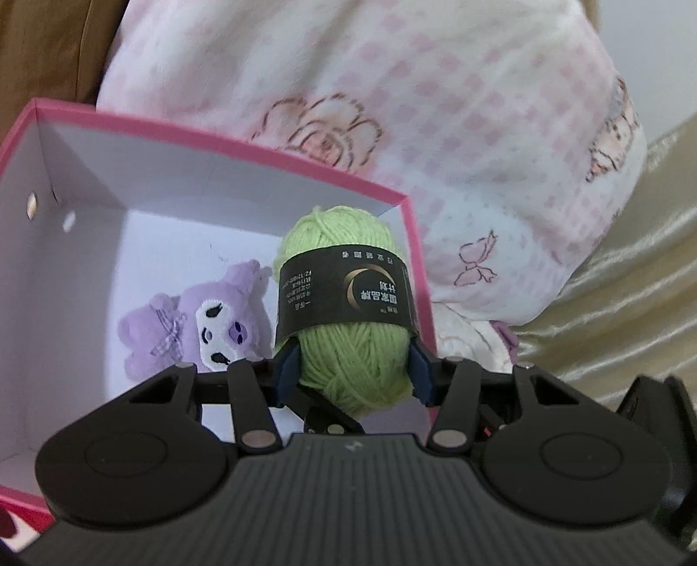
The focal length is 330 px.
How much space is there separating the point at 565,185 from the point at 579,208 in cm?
5.2

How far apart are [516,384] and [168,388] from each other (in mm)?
99

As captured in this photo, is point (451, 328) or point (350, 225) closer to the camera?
point (350, 225)

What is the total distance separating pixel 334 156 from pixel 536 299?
33.8 centimetres

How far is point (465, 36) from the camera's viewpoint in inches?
7.22

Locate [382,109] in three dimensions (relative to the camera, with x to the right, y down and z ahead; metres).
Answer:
(0.023, -0.122, 0.226)

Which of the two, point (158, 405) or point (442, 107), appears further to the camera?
point (442, 107)

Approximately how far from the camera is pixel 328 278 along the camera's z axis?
134 mm

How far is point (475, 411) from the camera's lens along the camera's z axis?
69 mm

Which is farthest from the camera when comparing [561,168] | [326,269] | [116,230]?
[561,168]

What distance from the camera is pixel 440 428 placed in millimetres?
63

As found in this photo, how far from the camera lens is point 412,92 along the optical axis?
218mm

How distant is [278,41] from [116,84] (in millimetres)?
125

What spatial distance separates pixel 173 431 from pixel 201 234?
0.224 meters

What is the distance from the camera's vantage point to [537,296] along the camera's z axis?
1.298ft

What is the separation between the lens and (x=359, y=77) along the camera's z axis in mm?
205

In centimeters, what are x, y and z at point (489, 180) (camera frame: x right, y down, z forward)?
(13.4, -8.6, 28.9)

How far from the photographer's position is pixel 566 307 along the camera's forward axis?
0.687 m

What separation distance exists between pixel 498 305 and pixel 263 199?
315 mm

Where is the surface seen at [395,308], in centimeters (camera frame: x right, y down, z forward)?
(1.8, 1.7, 13.6)

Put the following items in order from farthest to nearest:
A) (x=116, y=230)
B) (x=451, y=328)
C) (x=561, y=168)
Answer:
(x=451, y=328), (x=561, y=168), (x=116, y=230)

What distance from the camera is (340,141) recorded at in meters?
0.236
